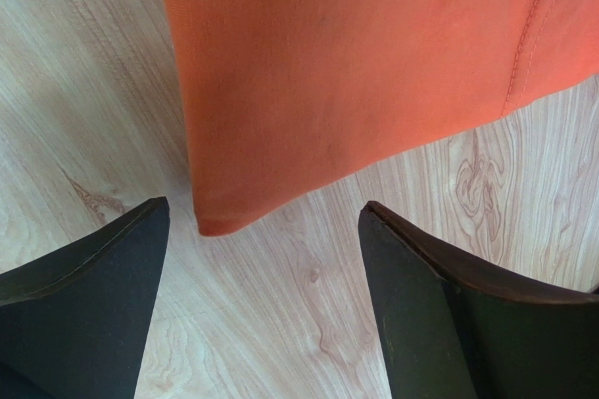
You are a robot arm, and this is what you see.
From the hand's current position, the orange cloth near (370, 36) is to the right.
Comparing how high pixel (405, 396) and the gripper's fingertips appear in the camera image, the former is lower.
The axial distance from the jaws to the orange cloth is 4 cm.
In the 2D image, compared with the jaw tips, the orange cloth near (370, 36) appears higher.
